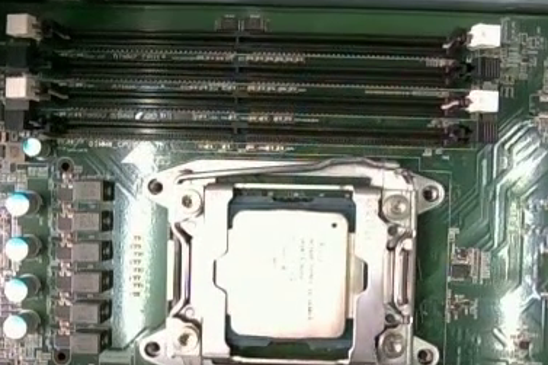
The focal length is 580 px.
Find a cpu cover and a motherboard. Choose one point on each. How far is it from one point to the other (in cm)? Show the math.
Cpu cover: pixel (384, 274), depth ≈ 19.1 cm
Motherboard: pixel (529, 297), depth ≈ 19.8 cm
Offset across the image ≈ 5.2 cm
Depth offset = 19.8 - 19.1 = 0.7 cm
Straight-line distance = sqrt(offset across the image^2 + depth offset^2) = sqrt(5.2^2 + 0.7^2) = 5.2 cm
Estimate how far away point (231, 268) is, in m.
0.192
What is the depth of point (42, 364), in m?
0.200
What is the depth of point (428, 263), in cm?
19.8
